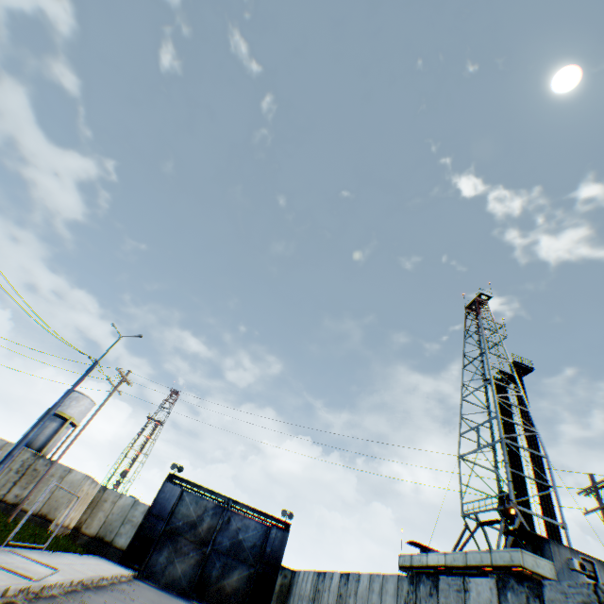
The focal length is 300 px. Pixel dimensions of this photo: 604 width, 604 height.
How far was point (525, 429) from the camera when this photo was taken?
27.2m

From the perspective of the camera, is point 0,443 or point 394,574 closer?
point 394,574

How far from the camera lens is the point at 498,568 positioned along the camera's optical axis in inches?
655

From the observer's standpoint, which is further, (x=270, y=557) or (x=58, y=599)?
(x=270, y=557)

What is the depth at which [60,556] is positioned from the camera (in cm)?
1398

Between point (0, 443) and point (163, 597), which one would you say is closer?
point (163, 597)

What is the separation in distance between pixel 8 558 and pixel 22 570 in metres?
1.35

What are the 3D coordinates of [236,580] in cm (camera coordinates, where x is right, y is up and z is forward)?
(-482, -2049, 2219)

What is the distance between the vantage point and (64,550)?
17.3 meters

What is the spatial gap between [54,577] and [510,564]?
20707mm

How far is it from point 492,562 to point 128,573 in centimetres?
2147

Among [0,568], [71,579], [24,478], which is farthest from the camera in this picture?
[24,478]

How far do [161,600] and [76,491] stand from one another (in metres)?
10.0

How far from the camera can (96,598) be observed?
1030 cm

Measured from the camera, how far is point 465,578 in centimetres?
804

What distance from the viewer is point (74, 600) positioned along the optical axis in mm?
8984

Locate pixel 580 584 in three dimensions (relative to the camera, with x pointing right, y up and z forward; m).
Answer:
(5.18, -5.25, 5.61)

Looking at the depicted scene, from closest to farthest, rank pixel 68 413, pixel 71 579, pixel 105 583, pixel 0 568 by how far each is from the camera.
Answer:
pixel 0 568
pixel 71 579
pixel 105 583
pixel 68 413

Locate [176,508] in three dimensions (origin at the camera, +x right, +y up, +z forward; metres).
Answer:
(-10.04, -16.43, 24.06)

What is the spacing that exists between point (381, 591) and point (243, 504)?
17.4 meters

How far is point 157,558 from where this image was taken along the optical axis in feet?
72.0

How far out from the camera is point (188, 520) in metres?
23.7

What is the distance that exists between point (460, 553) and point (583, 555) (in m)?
6.46
